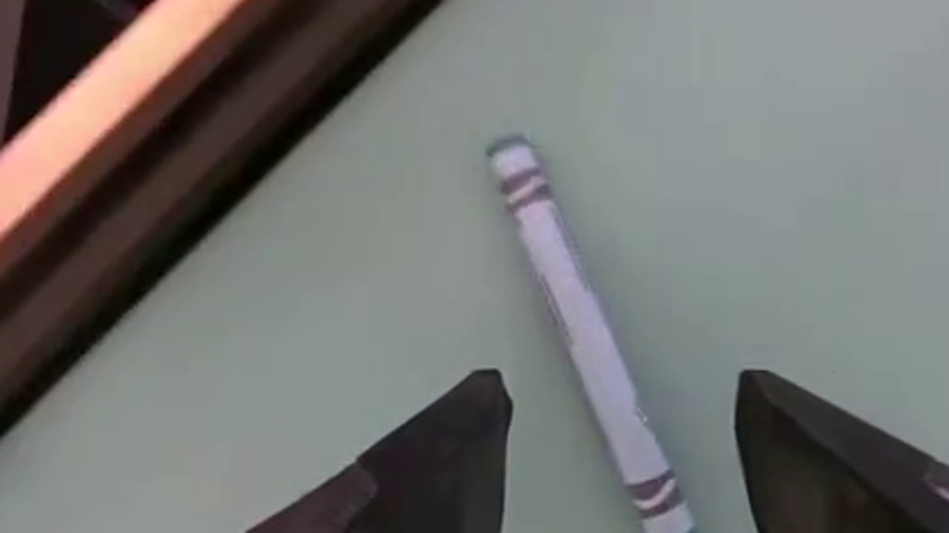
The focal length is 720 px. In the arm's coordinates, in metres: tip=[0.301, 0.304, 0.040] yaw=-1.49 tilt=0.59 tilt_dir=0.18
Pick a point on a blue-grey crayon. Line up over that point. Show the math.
Blue-grey crayon: at (591, 362)
Going straight down, the gripper lands at: (618, 414)
Offset right in the image ≈ -0.005 m
Offset up in the image ≈ 0.010 m
Image right, in the arm's axes = (cos(yaw), sin(yaw)) = (cos(-1.49), sin(-1.49)) = (0.081, -0.997)
Image up, in the arm's axes = (-sin(yaw), cos(yaw)) = (0.997, 0.081)
Move = offset right * image right + offset up * image up = -0.005 * (0.081, -0.997) + 0.010 * (0.997, 0.081) = (0.010, 0.006) m
New position = tip + move = (0.301, 0.304) + (0.010, 0.006) = (0.311, 0.310) m
Length of the move = sqrt(0.010^2 + 0.006^2) = 0.012 m
Lined up before the move (within 0.02 m)? 0.012 < 0.02, so yes
